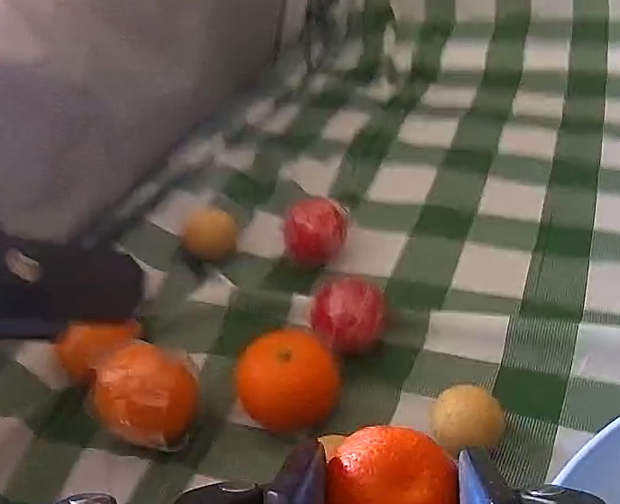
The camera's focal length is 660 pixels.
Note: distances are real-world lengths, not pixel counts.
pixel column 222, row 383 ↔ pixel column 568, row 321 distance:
15.0 cm
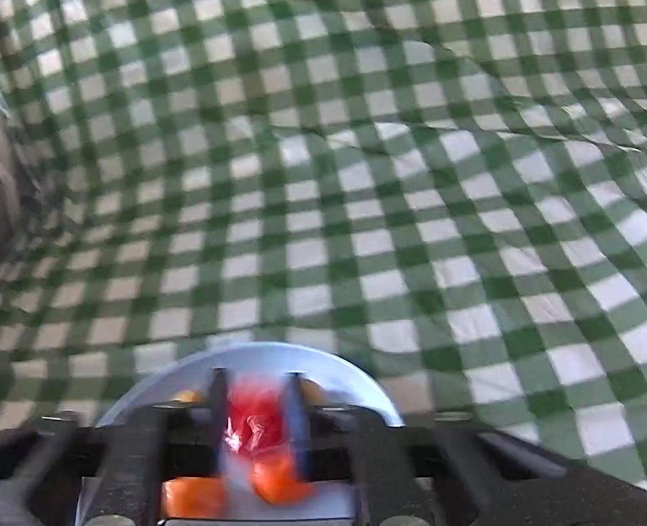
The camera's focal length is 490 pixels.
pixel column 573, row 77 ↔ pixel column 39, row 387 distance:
71.2 cm
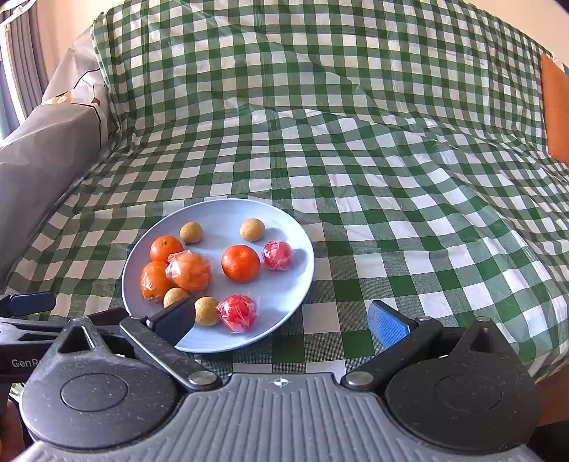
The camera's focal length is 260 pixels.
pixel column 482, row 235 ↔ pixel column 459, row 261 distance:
6.2 cm
